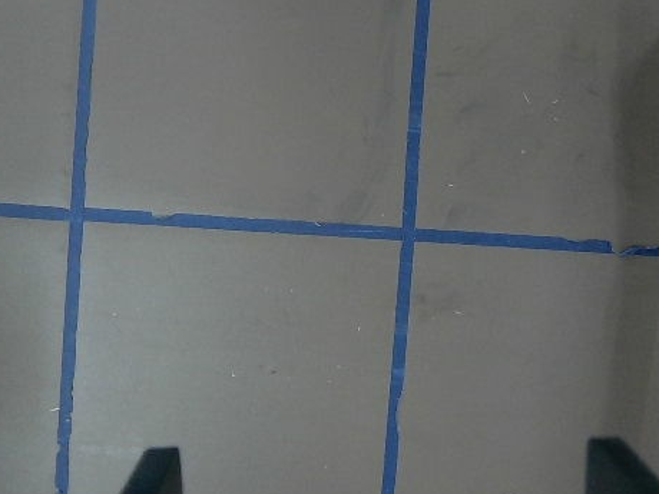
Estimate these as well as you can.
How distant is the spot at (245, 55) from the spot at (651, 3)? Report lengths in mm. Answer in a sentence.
I get 297 mm.
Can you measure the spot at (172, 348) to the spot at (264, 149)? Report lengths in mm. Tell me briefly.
161 mm
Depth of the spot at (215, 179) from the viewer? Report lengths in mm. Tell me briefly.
Approximately 483 mm.
